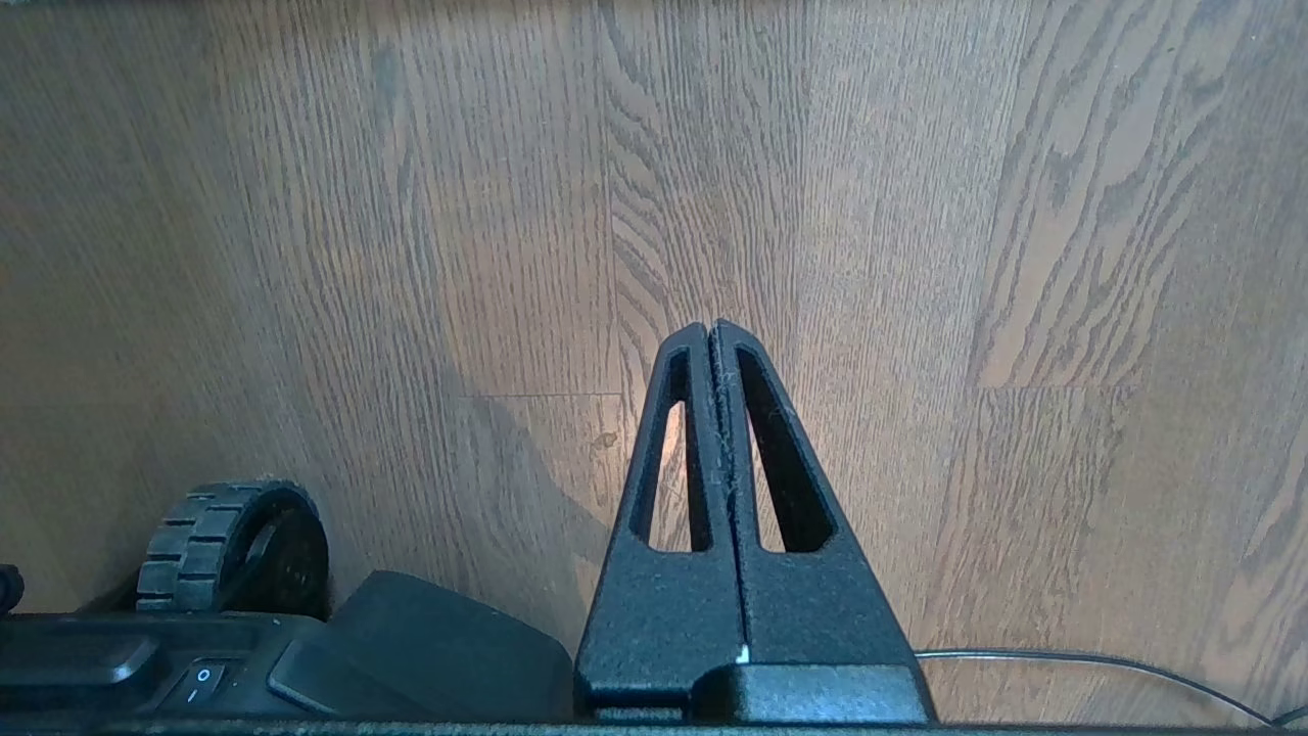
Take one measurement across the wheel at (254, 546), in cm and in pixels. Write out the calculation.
Actual size ≈ 12.0 cm
Endpoints: (149, 543), (326, 549)
Size in pixels = √((326 - 149)² + (549 - 543)²) = 177 px
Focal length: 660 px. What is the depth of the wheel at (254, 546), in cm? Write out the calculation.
Distance = focal length · actual size / size in pixels = 660 · 12.0 / 177 = 44.7 cm
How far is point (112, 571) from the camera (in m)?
0.577
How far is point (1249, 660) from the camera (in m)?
0.569
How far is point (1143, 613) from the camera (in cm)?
54.8
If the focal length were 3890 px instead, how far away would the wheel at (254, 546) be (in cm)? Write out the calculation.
Distance = focal length · actual size / size in pixels = 3890 · 12.0 / 177 = 263.7 cm
